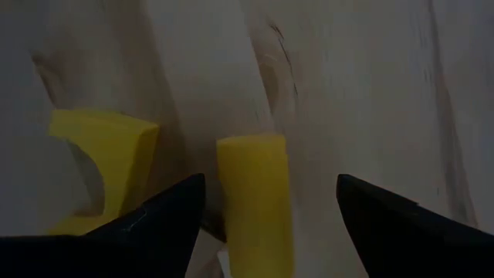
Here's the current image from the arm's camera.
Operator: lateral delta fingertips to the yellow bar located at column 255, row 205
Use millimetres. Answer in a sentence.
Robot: The TCP must translate sideways to align with the yellow bar located at column 255, row 205, by 8 mm left.
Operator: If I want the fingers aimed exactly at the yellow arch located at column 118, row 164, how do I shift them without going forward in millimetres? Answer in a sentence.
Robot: Relative to where the gripper currently aims, the yellow arch located at column 118, row 164 lies 56 mm left and 18 mm up.
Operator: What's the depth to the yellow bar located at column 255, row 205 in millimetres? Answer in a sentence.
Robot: In this image, the depth of the yellow bar located at column 255, row 205 is roughly 97 mm.
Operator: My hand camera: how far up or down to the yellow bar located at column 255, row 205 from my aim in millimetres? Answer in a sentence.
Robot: In the wrist view, the vertical jog that puts the tool tip in line with the yellow bar located at column 255, row 205 is 2 mm down.
